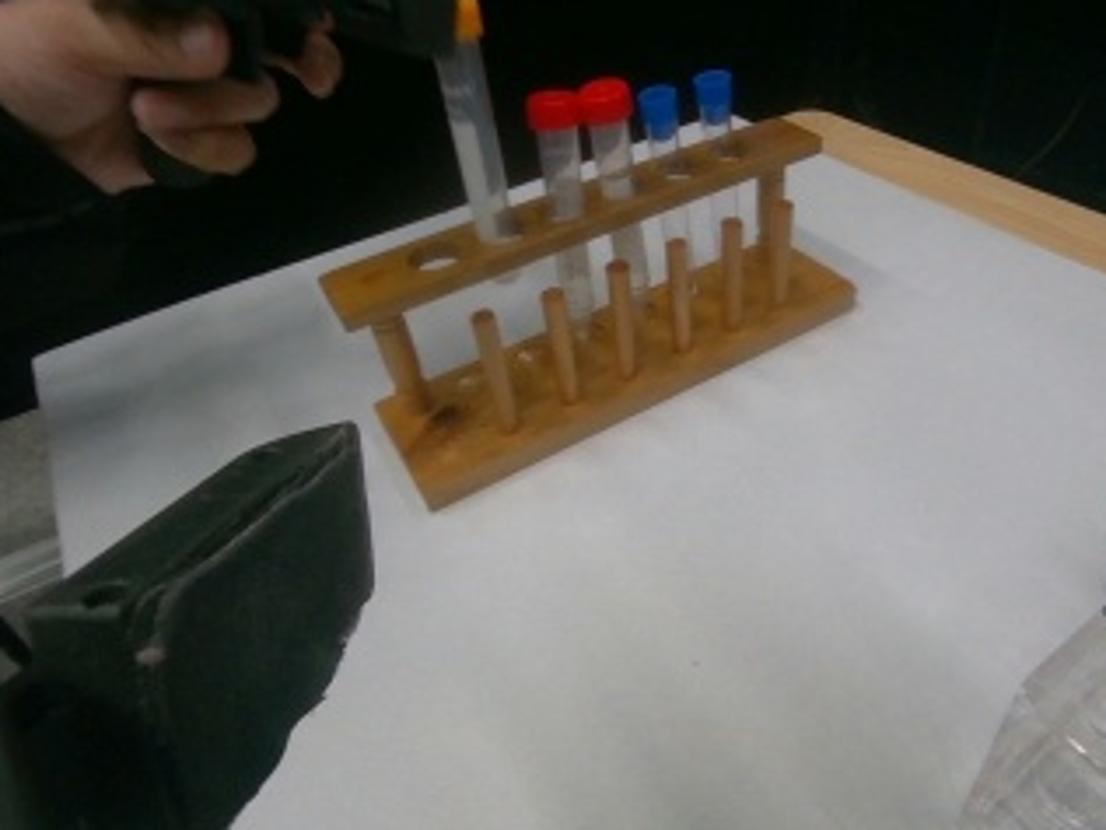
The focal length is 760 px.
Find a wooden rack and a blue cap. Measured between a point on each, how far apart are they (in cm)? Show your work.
Wooden rack: at (477, 418), depth ≈ 34.2 cm
Blue cap: at (715, 82), depth ≈ 34.0 cm
Gap in the image plane ≈ 18.4 cm
Depth gap = 34.2 - 34.0 = 0.2 cm
Total distance = √(gap in the image plane² + depth gap²) = √(18.4² + 0.2²) = 18.4 cm
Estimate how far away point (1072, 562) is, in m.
0.279
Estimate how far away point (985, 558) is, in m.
0.282
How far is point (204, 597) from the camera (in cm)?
6.1
